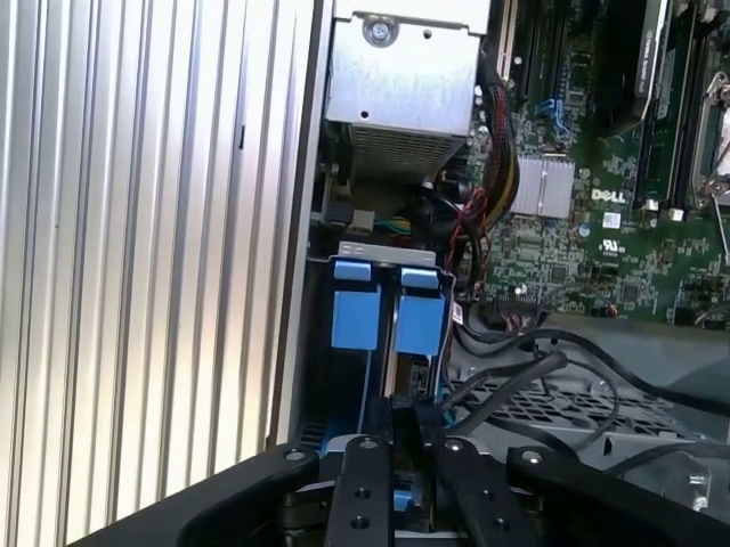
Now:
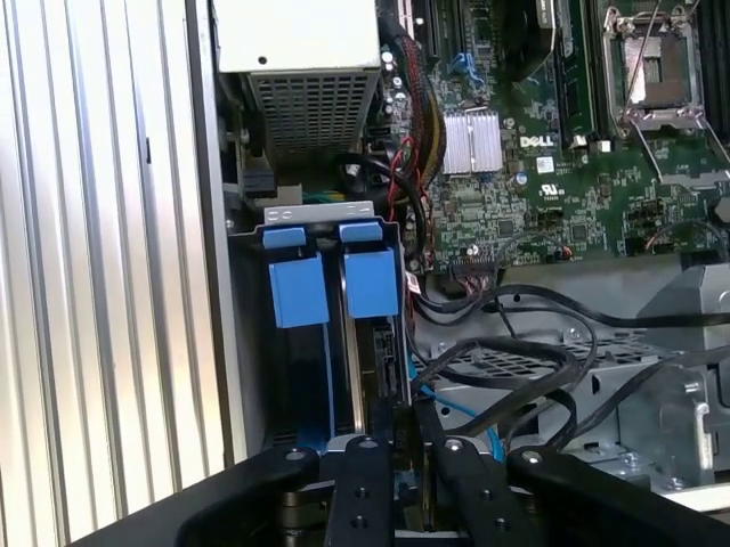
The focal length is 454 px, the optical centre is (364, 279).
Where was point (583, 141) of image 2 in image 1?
[655, 207]
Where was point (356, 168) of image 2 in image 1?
[426, 199]
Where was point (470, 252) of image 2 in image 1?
[518, 291]
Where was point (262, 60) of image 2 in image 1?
[364, 114]
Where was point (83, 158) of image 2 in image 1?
[185, 137]
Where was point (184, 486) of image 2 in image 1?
[218, 441]
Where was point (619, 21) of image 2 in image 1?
[725, 88]
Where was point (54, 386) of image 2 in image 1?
[126, 332]
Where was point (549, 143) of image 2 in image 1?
[620, 199]
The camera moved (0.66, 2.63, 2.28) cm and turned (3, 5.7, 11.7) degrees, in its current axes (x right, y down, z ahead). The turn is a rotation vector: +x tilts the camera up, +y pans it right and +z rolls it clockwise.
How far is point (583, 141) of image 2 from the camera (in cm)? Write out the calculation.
Same point in image 1: (655, 207)
Lens distortion: small
With the camera's turn undone = (655, 207) rotated by (-3, -5.7, -11.7) degrees = (576, 185)
Disparity in y = 185 - 141 = 44 px
Pixels from centre = 185 - 279 = -94 px
Depth = (focal length * move down - pixels from centre * move ahead) / disparity = (454 * 2.63 - (-94) * 2.28) / 44 = (1194.02 - (-214.32)) / 44 = 1408.34 / 44 = 32.0 cm
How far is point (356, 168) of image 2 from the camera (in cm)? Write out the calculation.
Same point in image 1: (426, 199)
Lens distortion: small
With the camera's turn undone = (426, 199) rotated by (-3, -5.7, -11.7) degrees = (366, 217)
Disparity in y = 217 - 168 = 49 px
Pixels from centre = 217 - 279 = -62 px
Depth = (focal length * move down - pixels from centre * move ahead) / disparity = (454 * 2.63 - (-62) * 2.28) / 49 = (1194.02 - (-141.36)) / 49 = 1335.38 / 49 = 27.3 cm
